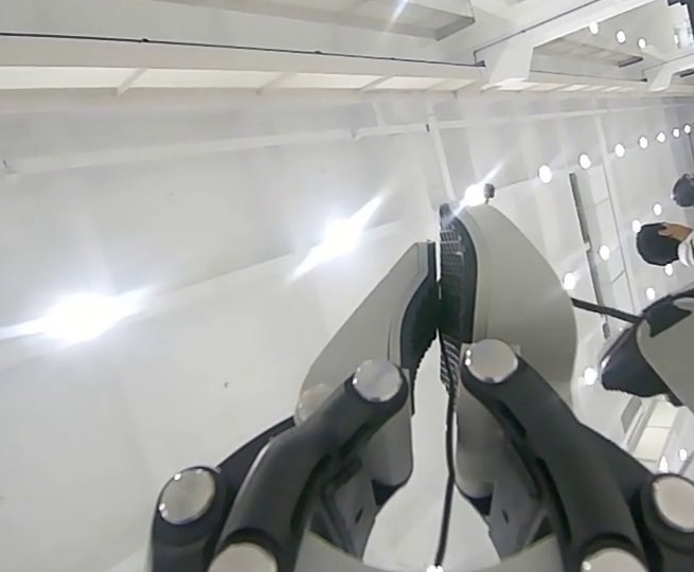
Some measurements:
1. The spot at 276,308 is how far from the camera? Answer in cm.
391.3 cm.
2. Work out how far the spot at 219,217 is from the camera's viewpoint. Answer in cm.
368.2 cm.
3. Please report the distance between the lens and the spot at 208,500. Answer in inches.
3.1 in.
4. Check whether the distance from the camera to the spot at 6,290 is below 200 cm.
No.
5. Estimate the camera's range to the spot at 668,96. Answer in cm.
601.5 cm.
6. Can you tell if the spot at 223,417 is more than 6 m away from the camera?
No.
